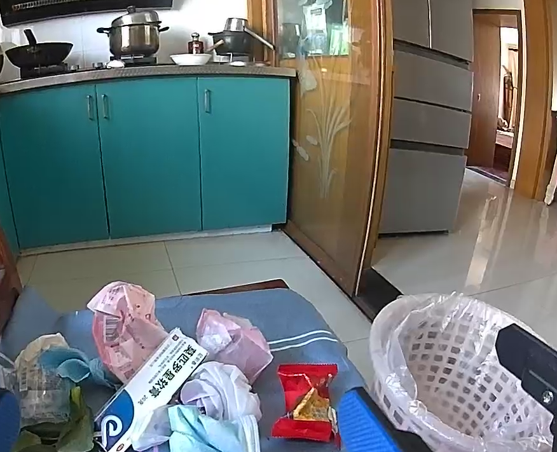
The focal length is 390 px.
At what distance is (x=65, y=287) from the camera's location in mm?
1325

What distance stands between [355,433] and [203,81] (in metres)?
1.66

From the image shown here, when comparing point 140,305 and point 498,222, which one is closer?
point 140,305

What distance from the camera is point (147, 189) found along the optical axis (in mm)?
1643

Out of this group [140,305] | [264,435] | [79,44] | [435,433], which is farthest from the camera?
[79,44]

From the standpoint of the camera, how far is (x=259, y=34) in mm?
1966

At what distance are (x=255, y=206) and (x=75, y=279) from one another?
2.951ft

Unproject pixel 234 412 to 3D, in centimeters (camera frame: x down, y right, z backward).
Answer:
(15.8, -3.2, -30.7)

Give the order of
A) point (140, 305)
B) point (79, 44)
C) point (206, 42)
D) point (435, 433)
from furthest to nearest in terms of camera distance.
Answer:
point (206, 42)
point (79, 44)
point (140, 305)
point (435, 433)

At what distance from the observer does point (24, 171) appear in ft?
4.54

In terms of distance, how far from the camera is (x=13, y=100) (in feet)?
4.16

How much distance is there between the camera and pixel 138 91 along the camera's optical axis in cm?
148.1

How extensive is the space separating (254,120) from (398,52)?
2.589 feet

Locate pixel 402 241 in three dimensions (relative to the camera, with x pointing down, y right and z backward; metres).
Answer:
(0.067, 0.675, -2.046)

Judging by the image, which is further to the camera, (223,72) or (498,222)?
(498,222)

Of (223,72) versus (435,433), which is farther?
(223,72)

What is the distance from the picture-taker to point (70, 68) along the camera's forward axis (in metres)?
1.51

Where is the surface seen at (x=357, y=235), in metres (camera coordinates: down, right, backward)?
(0.029, 0.291, -1.409)

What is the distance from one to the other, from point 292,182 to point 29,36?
1.37m

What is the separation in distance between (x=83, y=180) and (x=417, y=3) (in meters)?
1.81

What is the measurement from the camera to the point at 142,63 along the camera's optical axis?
5.249 feet

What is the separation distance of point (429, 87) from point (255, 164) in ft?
3.27

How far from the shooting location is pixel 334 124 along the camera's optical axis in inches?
59.25
